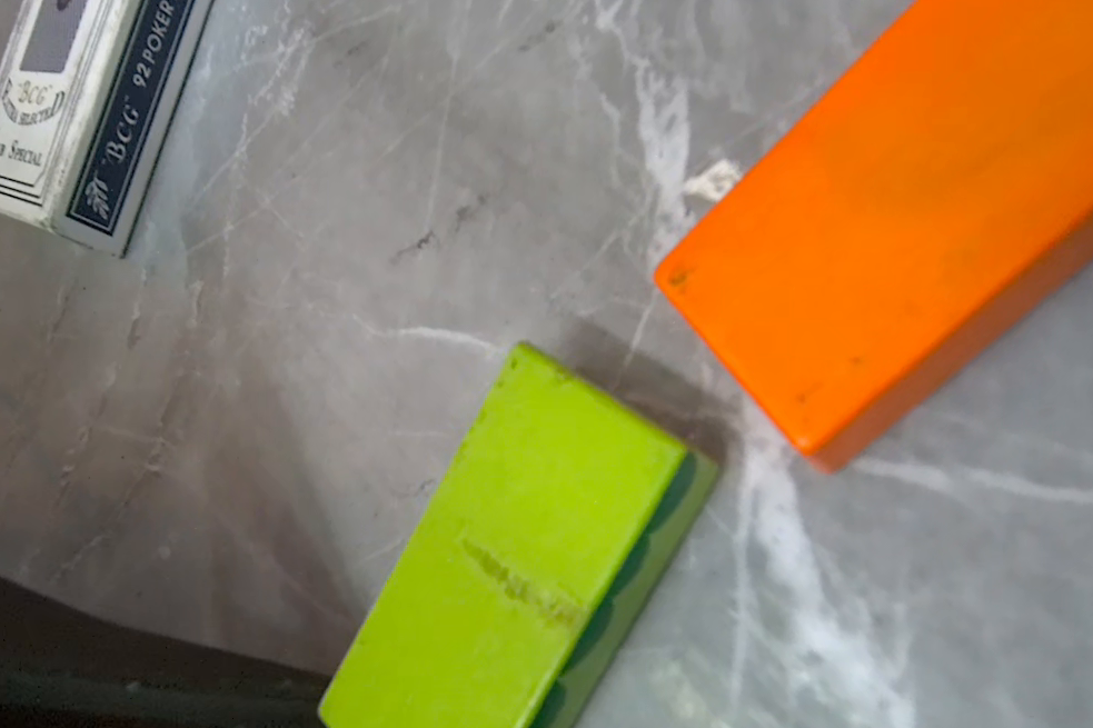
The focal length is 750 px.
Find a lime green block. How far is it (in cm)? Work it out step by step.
Pixel: (566, 501)
Edge pixels: (400, 558), (601, 673)
Apparent size = √((601 − 400)² + (673 − 558)²) = 232 px
Real size ≈ 3.0 cm
Distance from the camera = focal length × real size / apparent size = 750 × 3.0 / 232 = 9.7 cm
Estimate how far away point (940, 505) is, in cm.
8.2
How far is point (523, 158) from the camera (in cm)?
12.5
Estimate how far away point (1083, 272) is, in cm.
7.9
